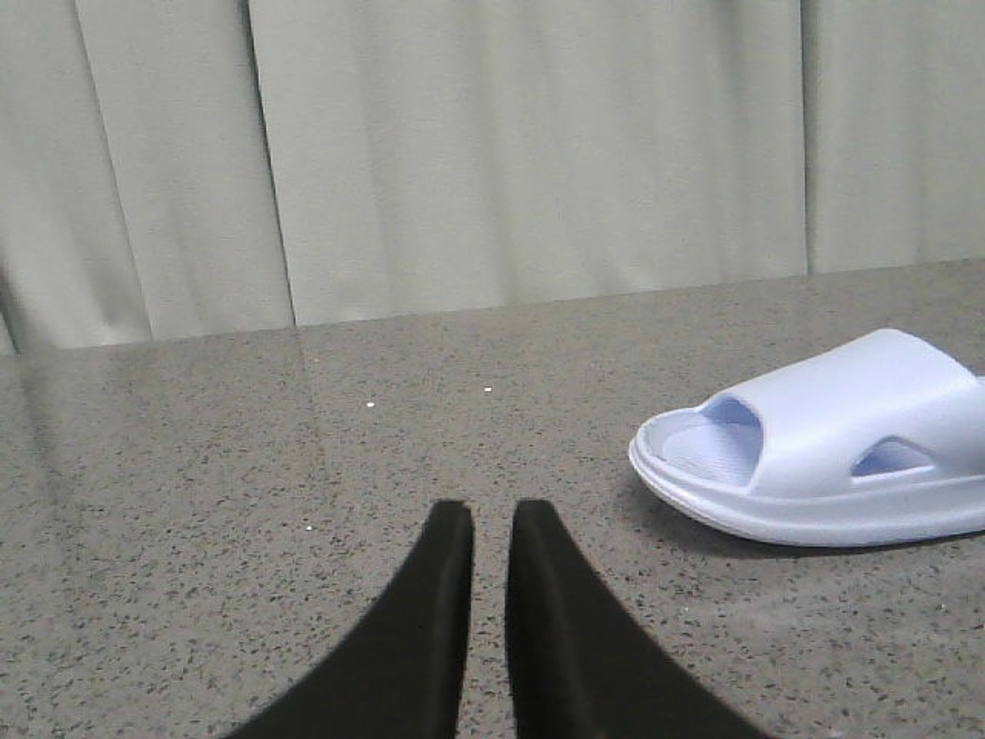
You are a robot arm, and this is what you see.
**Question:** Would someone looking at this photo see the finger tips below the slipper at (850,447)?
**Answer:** Yes

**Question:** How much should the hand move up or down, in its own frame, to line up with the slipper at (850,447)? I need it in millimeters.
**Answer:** down: 62

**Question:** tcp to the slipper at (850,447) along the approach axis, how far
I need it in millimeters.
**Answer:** 147

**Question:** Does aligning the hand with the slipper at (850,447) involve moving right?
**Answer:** Yes

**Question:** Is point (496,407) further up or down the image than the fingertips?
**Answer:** Up

